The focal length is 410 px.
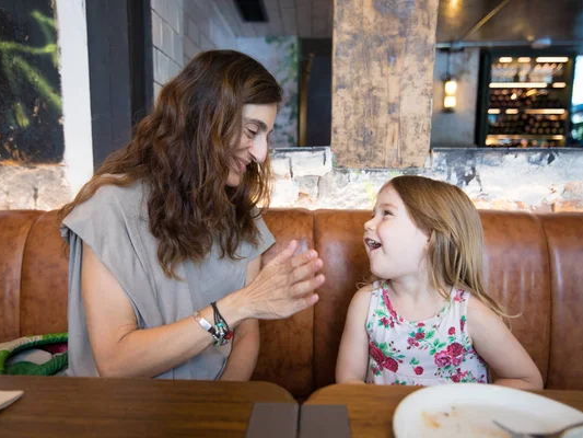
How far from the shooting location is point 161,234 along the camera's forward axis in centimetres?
109

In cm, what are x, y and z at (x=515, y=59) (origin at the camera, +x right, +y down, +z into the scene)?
(411, -292, 750)

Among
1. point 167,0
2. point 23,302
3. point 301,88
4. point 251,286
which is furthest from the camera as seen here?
point 301,88

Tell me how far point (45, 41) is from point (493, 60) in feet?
25.3

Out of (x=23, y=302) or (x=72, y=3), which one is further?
(x=72, y=3)

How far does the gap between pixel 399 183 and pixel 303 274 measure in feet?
1.86

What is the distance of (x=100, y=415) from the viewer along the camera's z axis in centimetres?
57

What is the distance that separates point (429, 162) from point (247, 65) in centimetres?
108

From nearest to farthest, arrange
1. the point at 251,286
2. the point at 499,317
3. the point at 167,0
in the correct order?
the point at 251,286
the point at 499,317
the point at 167,0

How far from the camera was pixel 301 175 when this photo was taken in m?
1.93

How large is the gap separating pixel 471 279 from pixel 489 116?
7409 mm

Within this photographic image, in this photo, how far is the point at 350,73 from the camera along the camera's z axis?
1833mm

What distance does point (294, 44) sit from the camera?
7231mm

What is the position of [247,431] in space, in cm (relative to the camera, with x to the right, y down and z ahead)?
(-6, 28, 53)

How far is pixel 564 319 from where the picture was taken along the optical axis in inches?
57.4

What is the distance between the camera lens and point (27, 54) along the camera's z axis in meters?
2.00

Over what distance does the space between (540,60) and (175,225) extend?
8551 mm

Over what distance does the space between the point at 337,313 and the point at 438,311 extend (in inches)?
16.2

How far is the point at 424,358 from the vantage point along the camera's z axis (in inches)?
48.1

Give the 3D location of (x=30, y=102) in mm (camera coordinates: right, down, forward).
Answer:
(-1303, -580, 2022)

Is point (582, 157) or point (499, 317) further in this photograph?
point (582, 157)

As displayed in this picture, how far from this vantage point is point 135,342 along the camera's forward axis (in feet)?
3.02

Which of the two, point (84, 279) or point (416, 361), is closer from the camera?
point (84, 279)
